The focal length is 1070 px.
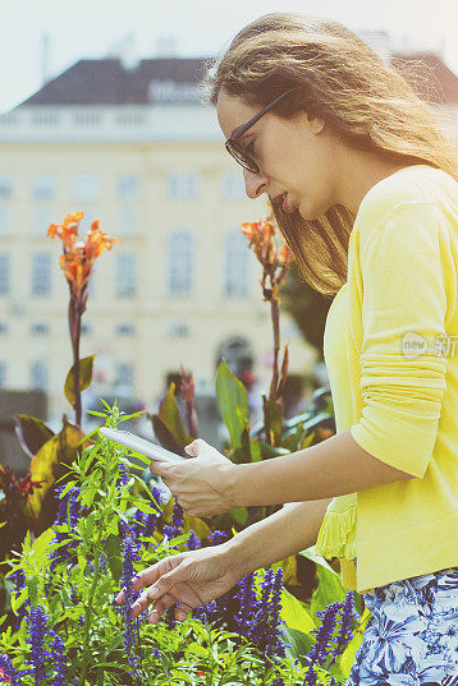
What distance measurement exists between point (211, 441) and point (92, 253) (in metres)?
1.99

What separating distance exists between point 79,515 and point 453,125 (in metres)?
0.91

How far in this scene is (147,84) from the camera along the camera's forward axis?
47.9 m

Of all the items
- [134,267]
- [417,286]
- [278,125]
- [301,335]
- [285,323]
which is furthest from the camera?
[134,267]

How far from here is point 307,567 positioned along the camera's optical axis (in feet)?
8.79

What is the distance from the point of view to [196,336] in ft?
151

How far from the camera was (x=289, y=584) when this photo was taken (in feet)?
8.19

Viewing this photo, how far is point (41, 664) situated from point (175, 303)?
145 ft

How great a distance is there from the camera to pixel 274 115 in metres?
1.44

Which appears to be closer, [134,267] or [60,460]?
[60,460]

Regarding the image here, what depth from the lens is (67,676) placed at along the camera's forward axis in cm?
168

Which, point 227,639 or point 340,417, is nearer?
point 340,417

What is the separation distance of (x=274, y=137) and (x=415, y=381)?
1.39ft

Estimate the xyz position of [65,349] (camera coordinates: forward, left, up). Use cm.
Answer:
(4511, 683, -27)

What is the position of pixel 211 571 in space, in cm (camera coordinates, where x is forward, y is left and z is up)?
(163, 3, -35)

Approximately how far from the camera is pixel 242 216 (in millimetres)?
46202

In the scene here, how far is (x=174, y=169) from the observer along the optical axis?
151 ft

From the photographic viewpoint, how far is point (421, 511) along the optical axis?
128cm

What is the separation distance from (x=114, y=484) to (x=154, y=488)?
0.56 meters

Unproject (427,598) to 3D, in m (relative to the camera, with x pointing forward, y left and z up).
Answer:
(1.28, -0.24, -0.31)

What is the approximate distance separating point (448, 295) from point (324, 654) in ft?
2.40

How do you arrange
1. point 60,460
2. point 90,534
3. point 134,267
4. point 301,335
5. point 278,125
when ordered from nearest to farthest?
point 278,125, point 90,534, point 60,460, point 301,335, point 134,267

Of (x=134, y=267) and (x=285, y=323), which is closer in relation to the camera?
(x=285, y=323)
